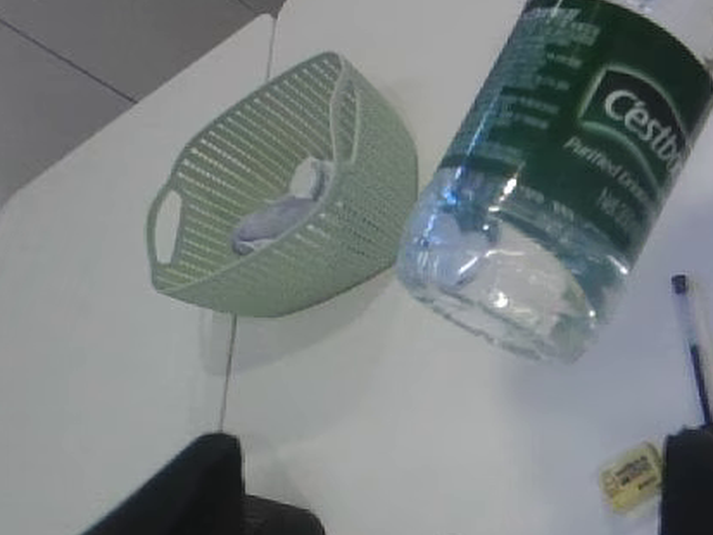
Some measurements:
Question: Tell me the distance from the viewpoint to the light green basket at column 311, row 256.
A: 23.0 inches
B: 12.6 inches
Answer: A: 23.0 inches

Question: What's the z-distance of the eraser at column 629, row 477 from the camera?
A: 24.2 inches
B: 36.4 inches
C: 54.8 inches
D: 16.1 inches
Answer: D: 16.1 inches

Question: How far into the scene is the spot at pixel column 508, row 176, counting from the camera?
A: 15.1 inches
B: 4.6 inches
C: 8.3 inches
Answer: C: 8.3 inches

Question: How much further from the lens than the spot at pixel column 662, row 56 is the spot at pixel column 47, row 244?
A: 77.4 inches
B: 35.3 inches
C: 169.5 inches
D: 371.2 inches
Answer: B: 35.3 inches

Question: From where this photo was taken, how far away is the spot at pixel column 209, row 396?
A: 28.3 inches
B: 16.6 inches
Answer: A: 28.3 inches

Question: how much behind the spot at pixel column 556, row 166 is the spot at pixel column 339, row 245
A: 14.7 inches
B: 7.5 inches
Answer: A: 14.7 inches

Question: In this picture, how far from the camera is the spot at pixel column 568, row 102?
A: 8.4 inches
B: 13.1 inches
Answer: A: 8.4 inches

